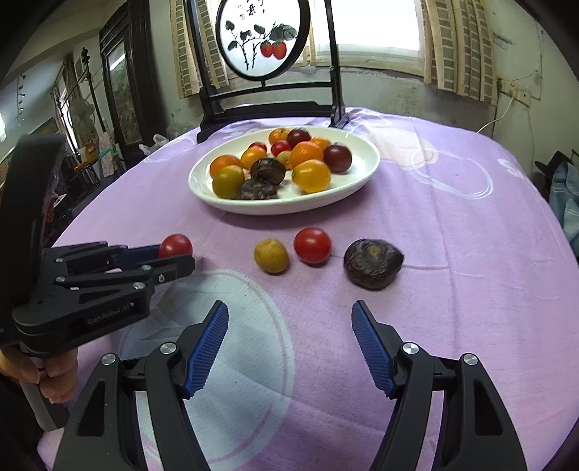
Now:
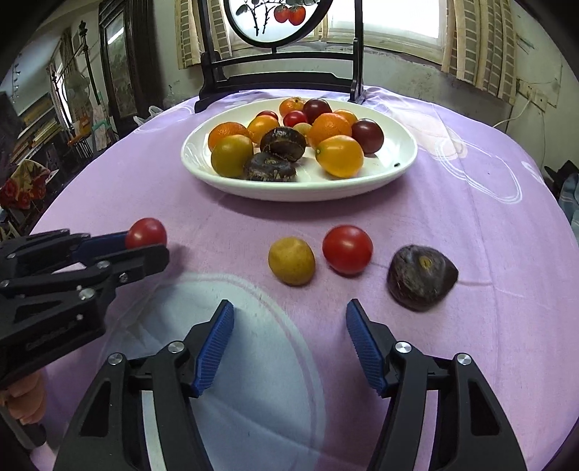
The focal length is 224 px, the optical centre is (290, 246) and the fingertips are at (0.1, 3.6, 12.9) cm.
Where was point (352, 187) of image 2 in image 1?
[319, 199]
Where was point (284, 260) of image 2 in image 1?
[263, 254]
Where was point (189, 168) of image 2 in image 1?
[195, 193]
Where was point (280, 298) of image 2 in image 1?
[263, 283]
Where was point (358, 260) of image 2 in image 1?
[319, 253]
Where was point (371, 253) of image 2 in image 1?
[329, 247]
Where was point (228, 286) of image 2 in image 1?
[226, 277]
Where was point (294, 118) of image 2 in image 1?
[279, 147]
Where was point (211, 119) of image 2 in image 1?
[212, 150]
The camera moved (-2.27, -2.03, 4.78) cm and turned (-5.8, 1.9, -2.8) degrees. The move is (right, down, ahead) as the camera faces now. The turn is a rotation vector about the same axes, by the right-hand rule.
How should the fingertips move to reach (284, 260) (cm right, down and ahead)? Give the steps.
In image 1: (263, 254)
Lens distortion: small
With the camera's turn undone = (263, 254) rotated by (5.8, -1.9, 2.8) degrees = (256, 230)
Shift in y = 230 - 260 = -30 px
Pixels from centre = 230 - 246 = -16 px
Depth = (focal length * move down - pixels from centre * move ahead) / shift = (224 * (-2.03) - (-16) * 4.78) / (-30) = (-454.72 - (-76.48)) / (-30) = -378.24 / (-30) = 12.6 cm
Right of the camera = (x - centre x) * depth / focal length = (284 - 290) * 12.6 / 224 = -0.3 cm
Down from the camera = (y - centre y) * depth / focal length = (260 - 246) * 12.6 / 224 = 0.8 cm
From the fingertips = (right, down, depth) - fingertips = (-0.3, 0.8, 12.6) - (0.1, 3.6, 12.9) = (-0.4, -2.8, -0.3) cm
Between the fingers? no
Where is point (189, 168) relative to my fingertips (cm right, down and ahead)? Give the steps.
In image 1: (195, 193)
Lens distortion: too large to triangulate
Depth by eye ~ 16.6 cm
Right of the camera ~ -8.5 cm
Down from the camera ~ -6.6 cm
From the fingertips = (right, down, depth) - fingertips = (-8.5, -6.6, 16.6) - (0.1, 3.6, 12.9) = (-8.6, -10.2, 3.7) cm
Between the fingers? no
